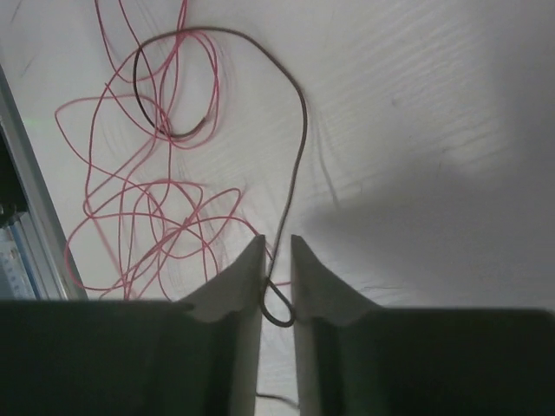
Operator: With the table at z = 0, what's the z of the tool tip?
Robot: Approx. 2.1 cm.
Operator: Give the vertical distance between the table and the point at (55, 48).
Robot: Approx. 0.0 cm.
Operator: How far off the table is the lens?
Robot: Approx. 14.1 cm.
